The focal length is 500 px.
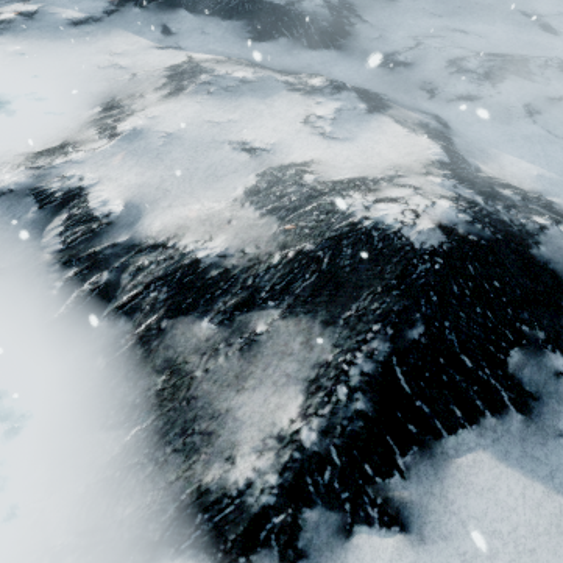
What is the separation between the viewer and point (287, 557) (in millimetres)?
2764

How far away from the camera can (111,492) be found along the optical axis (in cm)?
328

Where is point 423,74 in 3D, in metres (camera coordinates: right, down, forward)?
(2.43, -3.43, 8.45)

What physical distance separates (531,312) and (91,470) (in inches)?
134

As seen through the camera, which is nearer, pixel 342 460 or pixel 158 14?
pixel 342 460

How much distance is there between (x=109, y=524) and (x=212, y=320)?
158 centimetres

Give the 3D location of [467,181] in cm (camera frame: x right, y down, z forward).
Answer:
(196, -103, 511)

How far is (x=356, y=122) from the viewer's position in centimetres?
633

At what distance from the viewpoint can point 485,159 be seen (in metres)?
6.23

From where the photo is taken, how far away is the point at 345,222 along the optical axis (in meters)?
4.26

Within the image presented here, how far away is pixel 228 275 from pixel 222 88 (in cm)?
390

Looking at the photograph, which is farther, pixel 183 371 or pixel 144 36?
pixel 144 36

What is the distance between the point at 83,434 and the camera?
366 centimetres

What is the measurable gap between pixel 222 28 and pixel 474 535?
31.2 feet

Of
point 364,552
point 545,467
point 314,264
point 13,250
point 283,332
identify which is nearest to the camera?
point 364,552

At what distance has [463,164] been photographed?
5.72 meters

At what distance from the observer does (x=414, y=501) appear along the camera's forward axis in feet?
9.59

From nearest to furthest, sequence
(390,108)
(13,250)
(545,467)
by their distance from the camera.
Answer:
1. (545,467)
2. (13,250)
3. (390,108)

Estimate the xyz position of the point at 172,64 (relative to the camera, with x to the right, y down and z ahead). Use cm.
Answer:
(-164, -338, 861)

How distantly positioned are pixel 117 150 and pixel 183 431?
12.7 feet

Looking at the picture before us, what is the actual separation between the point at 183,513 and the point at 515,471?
2133 millimetres

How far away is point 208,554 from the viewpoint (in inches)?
112

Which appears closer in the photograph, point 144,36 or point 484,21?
point 144,36
